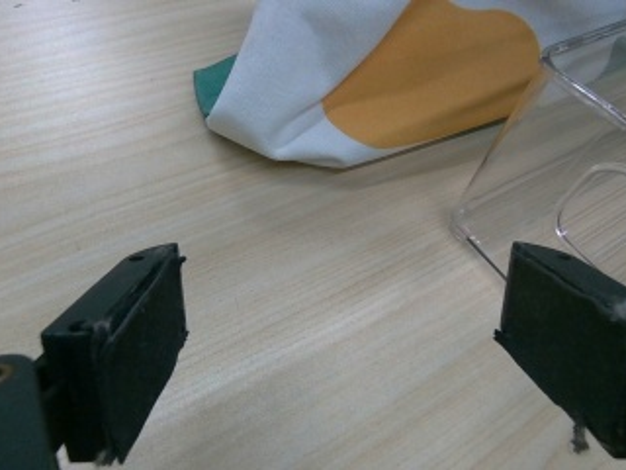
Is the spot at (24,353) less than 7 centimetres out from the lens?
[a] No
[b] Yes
[a]
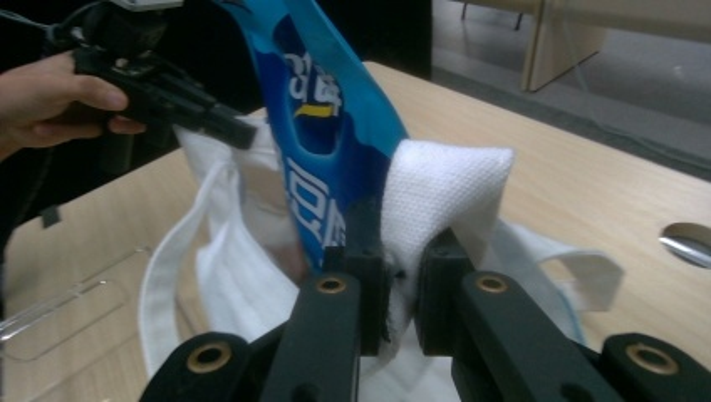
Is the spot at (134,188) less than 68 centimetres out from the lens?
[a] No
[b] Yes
[b]
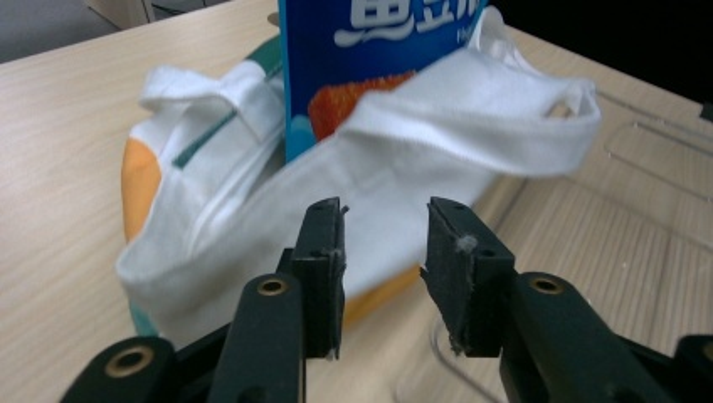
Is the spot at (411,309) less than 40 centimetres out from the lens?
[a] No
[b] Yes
[b]
